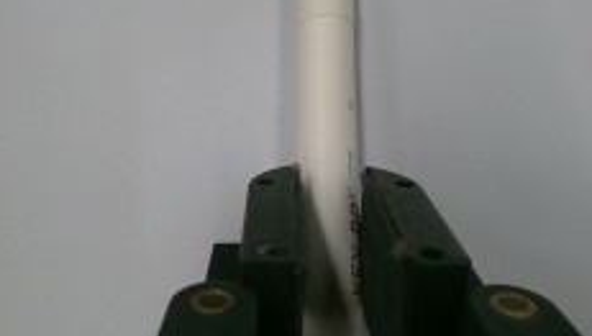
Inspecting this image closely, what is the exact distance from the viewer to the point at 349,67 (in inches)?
3.90

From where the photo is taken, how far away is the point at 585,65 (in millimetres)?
126

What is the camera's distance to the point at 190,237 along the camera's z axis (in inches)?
4.62

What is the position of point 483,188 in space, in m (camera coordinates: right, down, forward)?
(0.039, 0.004, 0.118)

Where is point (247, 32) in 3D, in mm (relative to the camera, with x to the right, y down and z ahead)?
(-12, -32, 133)

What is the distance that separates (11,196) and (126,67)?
1.55 inches

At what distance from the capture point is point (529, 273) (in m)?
0.112

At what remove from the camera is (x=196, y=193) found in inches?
4.74

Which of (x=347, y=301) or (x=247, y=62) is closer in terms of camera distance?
(x=347, y=301)

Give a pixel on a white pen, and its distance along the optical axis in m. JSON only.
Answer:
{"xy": [326, 57], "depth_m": 0.097}

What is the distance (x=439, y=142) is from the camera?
4.79 inches

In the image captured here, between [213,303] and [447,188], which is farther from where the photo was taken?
[447,188]

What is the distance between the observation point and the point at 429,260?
6.9 cm

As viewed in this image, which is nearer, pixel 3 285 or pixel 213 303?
pixel 213 303

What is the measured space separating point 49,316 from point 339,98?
0.074 metres

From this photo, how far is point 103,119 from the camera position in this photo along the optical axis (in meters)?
0.128

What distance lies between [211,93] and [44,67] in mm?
42

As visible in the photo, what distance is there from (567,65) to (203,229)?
0.088 m
